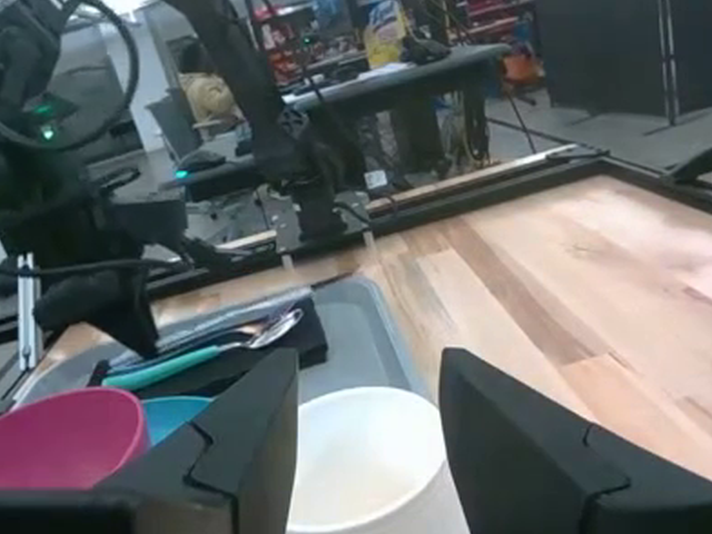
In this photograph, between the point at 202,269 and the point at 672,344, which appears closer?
the point at 672,344

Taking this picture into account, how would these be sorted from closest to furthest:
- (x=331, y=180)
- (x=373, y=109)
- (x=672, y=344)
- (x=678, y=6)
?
(x=672, y=344) < (x=331, y=180) < (x=373, y=109) < (x=678, y=6)

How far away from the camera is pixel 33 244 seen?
0.424m

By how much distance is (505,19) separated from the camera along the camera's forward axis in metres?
4.784

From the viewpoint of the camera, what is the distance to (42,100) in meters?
0.411

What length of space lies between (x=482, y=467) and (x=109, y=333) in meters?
0.449

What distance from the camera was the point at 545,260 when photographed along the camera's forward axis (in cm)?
58.6

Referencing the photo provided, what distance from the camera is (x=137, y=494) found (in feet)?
0.116

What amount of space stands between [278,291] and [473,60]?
83.6 centimetres

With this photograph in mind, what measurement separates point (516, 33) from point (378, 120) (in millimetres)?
4023

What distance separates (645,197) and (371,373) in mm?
395

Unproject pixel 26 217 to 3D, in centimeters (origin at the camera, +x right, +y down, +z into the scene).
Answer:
(-23.6, -3.6, 40.2)

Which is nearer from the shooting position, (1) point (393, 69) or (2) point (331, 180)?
(2) point (331, 180)

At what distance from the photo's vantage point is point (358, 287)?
610mm

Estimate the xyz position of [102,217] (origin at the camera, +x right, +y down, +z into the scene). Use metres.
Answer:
(-0.196, -0.039, 0.441)

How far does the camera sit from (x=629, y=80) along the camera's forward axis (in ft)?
13.427

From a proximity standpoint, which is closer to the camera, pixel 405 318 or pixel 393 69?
pixel 405 318

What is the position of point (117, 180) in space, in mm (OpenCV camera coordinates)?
(-192, -69, 458)

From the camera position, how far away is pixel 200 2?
0.583 metres

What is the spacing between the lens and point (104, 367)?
578mm

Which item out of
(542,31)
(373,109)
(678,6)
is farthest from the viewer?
(542,31)

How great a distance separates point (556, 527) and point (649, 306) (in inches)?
17.64

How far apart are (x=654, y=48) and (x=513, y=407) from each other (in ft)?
14.419
